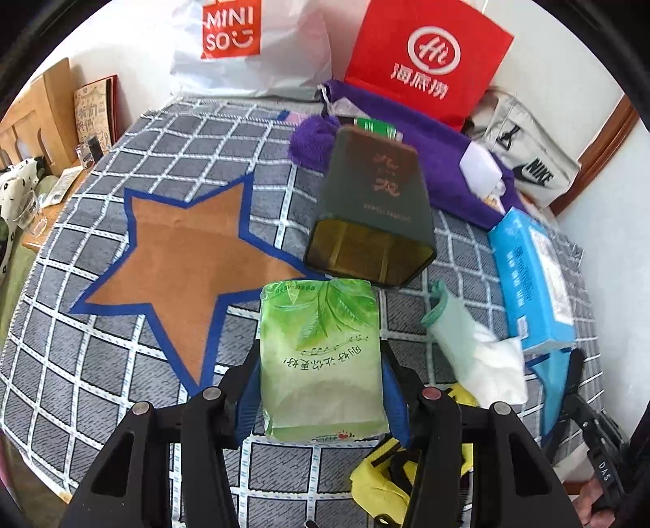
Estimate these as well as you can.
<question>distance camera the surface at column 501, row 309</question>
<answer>~21.8 centimetres</answer>
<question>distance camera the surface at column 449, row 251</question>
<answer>~23.3 centimetres</answer>
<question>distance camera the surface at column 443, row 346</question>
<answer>~15.3 centimetres</answer>
